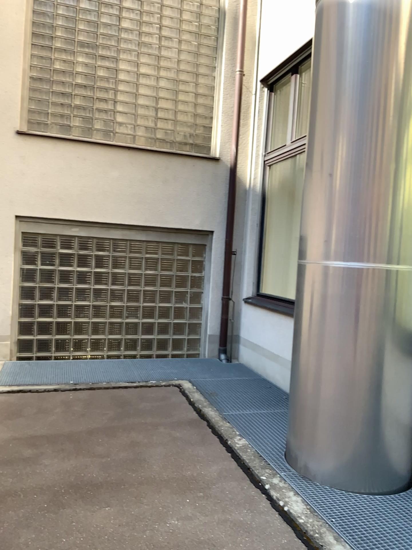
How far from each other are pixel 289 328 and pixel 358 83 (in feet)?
9.33

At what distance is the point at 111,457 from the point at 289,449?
1176 millimetres

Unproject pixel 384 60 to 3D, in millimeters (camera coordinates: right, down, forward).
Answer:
(996, -1197, 2590)

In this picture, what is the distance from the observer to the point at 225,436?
3424 mm

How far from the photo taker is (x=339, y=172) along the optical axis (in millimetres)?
2703

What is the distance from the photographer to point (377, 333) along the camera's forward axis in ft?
8.69

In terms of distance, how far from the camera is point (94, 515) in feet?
7.82

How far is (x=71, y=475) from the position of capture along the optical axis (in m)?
2.79

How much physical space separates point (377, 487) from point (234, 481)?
836mm

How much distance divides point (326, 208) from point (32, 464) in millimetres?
2417

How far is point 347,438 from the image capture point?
2.70 meters

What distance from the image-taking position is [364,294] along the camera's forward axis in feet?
8.71

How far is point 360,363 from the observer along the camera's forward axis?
2.67 m

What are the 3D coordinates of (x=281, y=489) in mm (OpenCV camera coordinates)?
(426, 1242, 2648)

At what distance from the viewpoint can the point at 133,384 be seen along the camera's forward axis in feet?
15.1

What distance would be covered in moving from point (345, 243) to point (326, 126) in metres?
0.70

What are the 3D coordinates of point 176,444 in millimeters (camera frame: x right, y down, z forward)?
(-219, 1214, 3270)

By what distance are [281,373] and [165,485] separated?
2.46 m
